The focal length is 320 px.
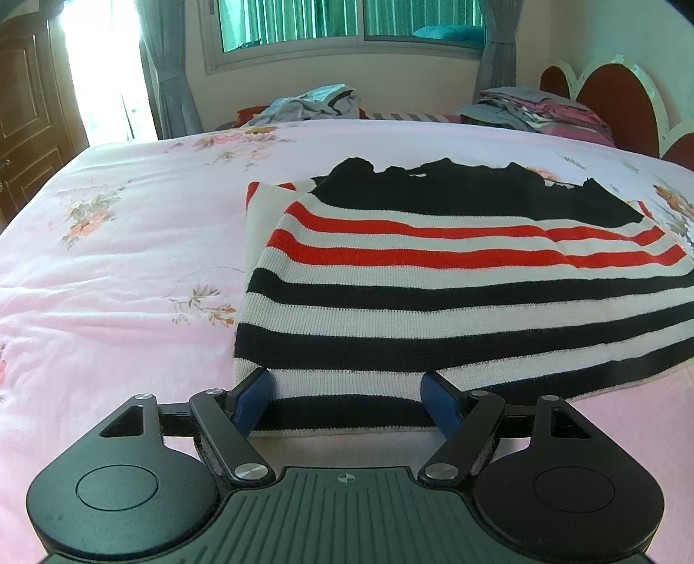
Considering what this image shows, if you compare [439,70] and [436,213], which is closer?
[436,213]

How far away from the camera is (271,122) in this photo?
1.101 metres

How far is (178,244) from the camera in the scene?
254 millimetres

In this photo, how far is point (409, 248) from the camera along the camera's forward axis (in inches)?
8.66

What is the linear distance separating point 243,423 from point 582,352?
196mm

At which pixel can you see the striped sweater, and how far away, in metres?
(434,278), 0.200 metres

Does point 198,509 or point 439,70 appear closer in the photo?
point 198,509

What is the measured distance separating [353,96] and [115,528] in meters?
1.623

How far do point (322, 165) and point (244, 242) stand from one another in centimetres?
16.7

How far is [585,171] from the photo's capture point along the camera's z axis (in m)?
0.395

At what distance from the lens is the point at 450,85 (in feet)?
5.093

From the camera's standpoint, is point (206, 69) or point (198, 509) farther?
point (206, 69)

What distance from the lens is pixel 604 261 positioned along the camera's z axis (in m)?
0.219

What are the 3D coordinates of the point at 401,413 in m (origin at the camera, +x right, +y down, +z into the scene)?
(0.025, 0.053, 0.146)

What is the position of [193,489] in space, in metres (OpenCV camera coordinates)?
(-0.031, 0.038, 0.052)

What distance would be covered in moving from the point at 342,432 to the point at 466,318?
0.096m

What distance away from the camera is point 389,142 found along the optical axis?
0.418 metres

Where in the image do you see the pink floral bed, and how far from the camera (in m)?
[109, 269], 0.232 m

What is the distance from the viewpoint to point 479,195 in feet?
0.990
